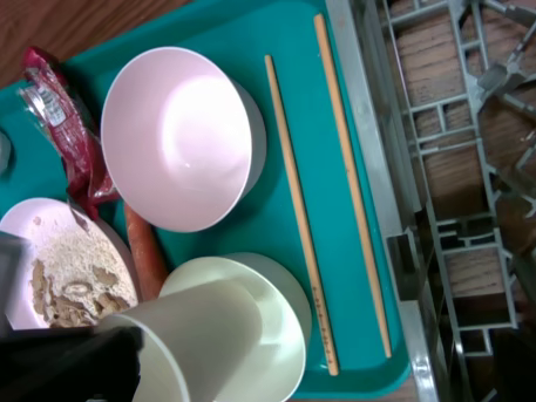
[request] Measure the gap from the fingertips to the teal tray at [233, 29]. I need it in mm.
[reply] 241 mm
[request] Measure the gap from the fingertips to the grey dish rack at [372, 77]. I need it in mm.
[reply] 112 mm
